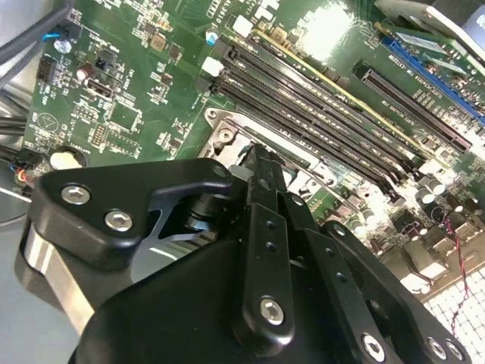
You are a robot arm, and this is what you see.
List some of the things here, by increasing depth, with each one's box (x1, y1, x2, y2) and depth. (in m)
- black cable: [0, 0, 74, 64], 0.131 m
- black cable: [0, 41, 44, 89], 0.134 m
- black PCI slot: [355, 64, 472, 153], 0.162 m
- green motherboard: [23, 0, 485, 219], 0.174 m
- black PCI slot: [227, 41, 426, 161], 0.174 m
- black RAM slot: [217, 82, 389, 187], 0.176 m
- black RAM slot: [230, 69, 402, 183], 0.178 m
- black PCI slot: [224, 61, 412, 173], 0.194 m
- black RAM slot: [224, 61, 412, 173], 0.194 m
- black cable: [401, 249, 434, 287], 0.239 m

